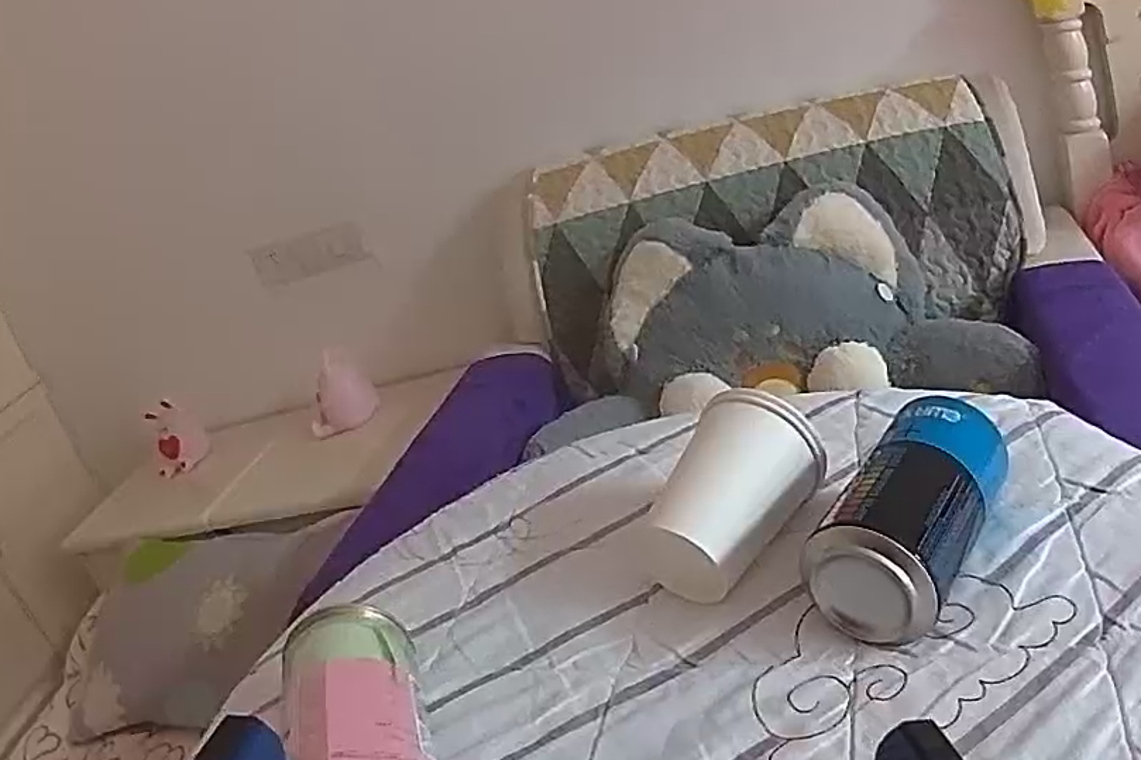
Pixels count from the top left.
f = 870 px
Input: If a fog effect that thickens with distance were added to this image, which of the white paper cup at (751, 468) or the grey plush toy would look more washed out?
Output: The grey plush toy.
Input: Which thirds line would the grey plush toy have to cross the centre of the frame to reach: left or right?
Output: Left.
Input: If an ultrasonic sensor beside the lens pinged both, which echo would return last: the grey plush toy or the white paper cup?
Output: The grey plush toy.
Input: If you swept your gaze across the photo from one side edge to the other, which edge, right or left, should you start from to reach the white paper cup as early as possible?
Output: Right.
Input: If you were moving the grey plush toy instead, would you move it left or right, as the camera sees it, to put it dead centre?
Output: Left.
